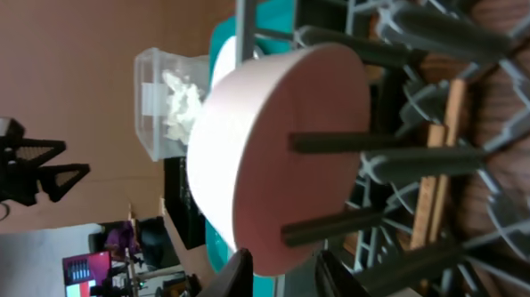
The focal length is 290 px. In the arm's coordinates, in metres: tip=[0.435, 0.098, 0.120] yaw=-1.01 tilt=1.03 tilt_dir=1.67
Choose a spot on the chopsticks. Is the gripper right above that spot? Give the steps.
Chopsticks: pixel (426, 203)
Where the gripper would land: (462, 217)
Offset right in the picture: about -0.007 m
Offset up in the picture: about 0.009 m
Picture right, in the arm's axes = (cos(yaw), sin(yaw)) = (cos(-1.01), sin(-1.01)) = (0.532, -0.847)
Picture up, in the arm's axes = (-sin(yaw), cos(yaw)) = (0.847, 0.532)
Move = offset right * picture right + offset up * picture up = -0.007 * (0.532, -0.847) + 0.009 * (0.847, 0.532) = (0.004, 0.011) m
Goal = tip + move = (0.435, 0.098) + (0.004, 0.011) = (0.439, 0.109) m
Length of the move = sqrt(0.004^2 + 0.011^2) = 0.012 m
Lined up (within 0.02 m)? 0.012 < 0.02, so yes
